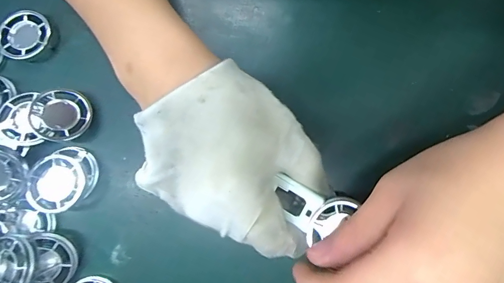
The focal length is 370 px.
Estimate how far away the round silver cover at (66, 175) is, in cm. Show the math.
Endpoints: (28, 178), (98, 178)
True size ≈ 4.9 cm
Size in the image = 98 - 28 = 70 px
Distance = focal length · true size / size in the image = 370 · 4.9 / 70 = 25.9 cm
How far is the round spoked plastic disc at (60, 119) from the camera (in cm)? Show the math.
Endpoints: (27, 116), (92, 116)
True size ≈ 4.6 cm
Size in the image = 92 - 27 = 65 px
Distance = focal length · true size / size in the image = 370 · 4.6 / 65 = 26.2 cm
